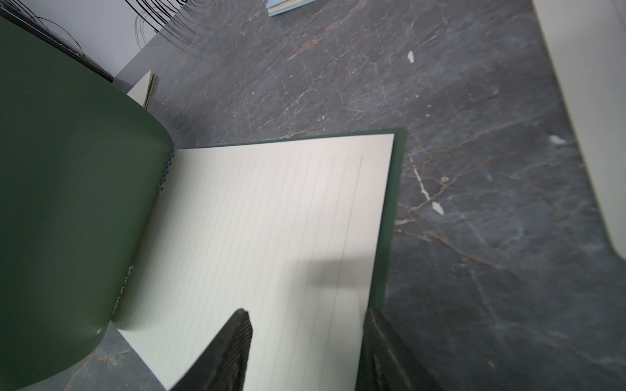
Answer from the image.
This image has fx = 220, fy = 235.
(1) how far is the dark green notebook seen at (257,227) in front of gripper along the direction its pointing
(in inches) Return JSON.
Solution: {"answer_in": 2.6}
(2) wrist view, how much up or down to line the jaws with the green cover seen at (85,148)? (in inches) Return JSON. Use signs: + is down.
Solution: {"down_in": -1.7}
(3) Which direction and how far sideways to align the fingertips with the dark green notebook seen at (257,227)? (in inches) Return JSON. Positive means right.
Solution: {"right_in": -1.4}
